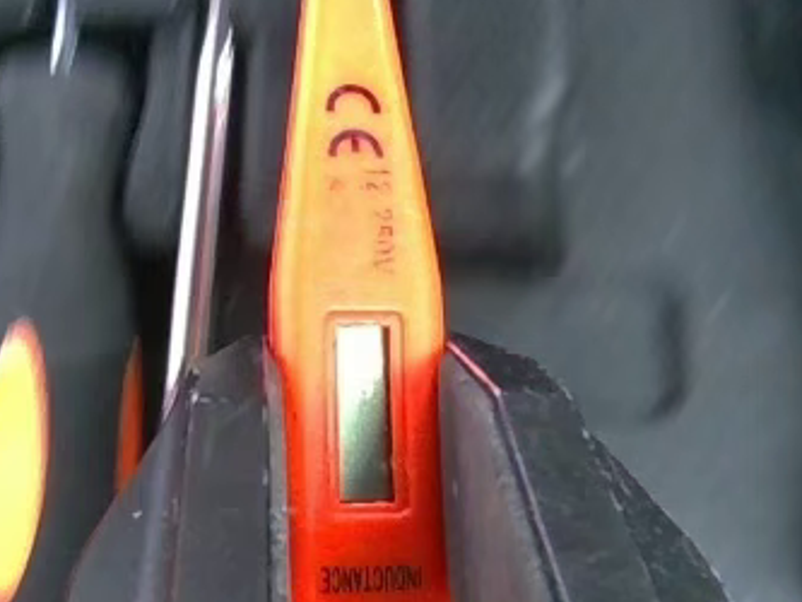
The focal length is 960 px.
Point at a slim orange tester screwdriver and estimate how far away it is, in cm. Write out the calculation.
Position in the image: (350, 316)
Edges: (279, 369), (440, 363)
Span in pixels = sqrt((440 - 279)^2 + (369 - 363)^2) = 161 px
Actual span ≈ 1.5 cm
Depth = focal length * actual span / span in pixels = 960 * 1.5 / 161 = 8.9 cm
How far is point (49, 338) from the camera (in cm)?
11.5
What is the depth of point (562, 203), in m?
0.125
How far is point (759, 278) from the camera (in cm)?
12.0
